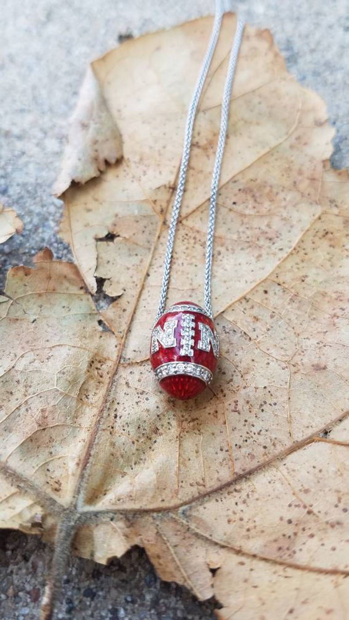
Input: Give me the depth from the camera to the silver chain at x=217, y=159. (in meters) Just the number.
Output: 0.207
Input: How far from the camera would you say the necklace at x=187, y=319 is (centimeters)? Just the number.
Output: 18.3
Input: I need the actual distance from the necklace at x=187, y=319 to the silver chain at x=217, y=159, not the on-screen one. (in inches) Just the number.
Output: 1.7
